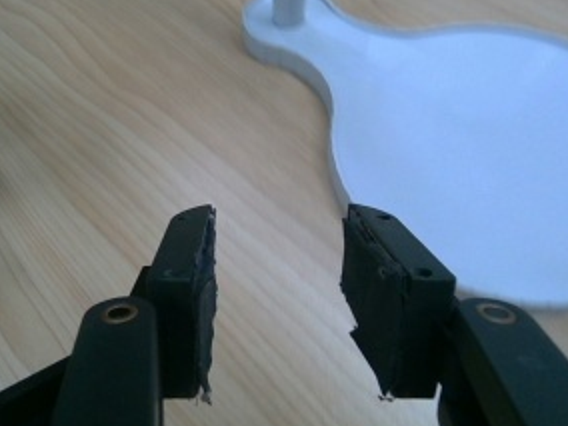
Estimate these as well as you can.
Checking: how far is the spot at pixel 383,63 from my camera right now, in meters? 0.259 m
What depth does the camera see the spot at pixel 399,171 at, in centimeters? 22.2 cm
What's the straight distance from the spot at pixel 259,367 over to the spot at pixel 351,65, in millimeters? 175 mm
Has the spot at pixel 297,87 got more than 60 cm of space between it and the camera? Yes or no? no
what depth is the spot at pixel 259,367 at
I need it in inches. 7.5 in
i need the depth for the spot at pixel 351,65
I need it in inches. 10.2 in
